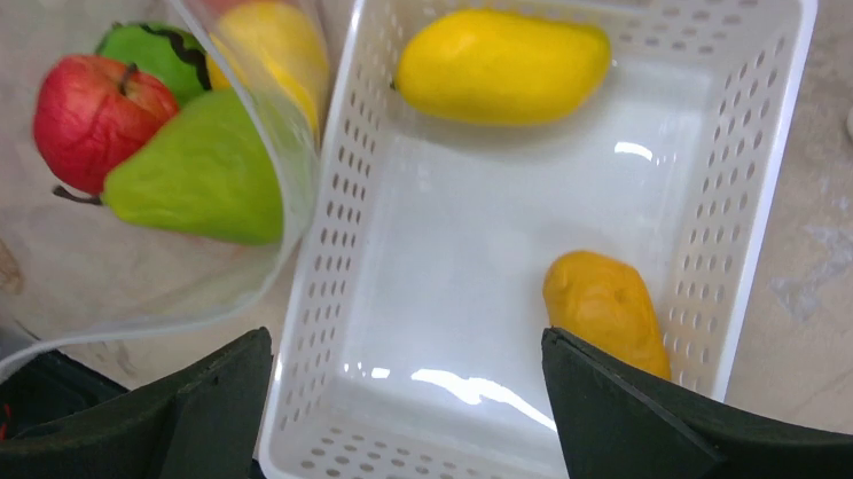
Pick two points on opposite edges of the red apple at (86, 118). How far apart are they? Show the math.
Actual size: about 6.3 cm
Edges: (46, 162), (136, 67)
Size in pixels = sqrt((136 - 46)^2 + (162 - 67)^2) = 131 px
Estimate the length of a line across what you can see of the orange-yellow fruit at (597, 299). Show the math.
Actual size: about 6.4 cm
Edges: (545, 273), (660, 330)
Size in pixels = sqrt((660 - 545)^2 + (330 - 273)^2) = 128 px
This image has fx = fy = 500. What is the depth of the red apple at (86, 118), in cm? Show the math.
Depth = focal length * actual size / size in pixels = 500 * 6.3 / 131 = 24.0 cm
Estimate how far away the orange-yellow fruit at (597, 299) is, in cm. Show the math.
Depth = focal length * actual size / size in pixels = 500 * 6.4 / 128 = 25.0 cm
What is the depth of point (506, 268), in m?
0.317
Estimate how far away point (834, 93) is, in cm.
28.8
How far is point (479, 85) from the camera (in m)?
0.272
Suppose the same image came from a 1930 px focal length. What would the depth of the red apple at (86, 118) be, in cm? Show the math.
Depth = focal length * actual size / size in pixels = 1930 * 6.3 / 131 = 92.8 cm
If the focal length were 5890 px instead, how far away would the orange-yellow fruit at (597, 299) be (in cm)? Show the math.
Depth = focal length * actual size / size in pixels = 5890 * 6.4 / 128 = 294.5 cm
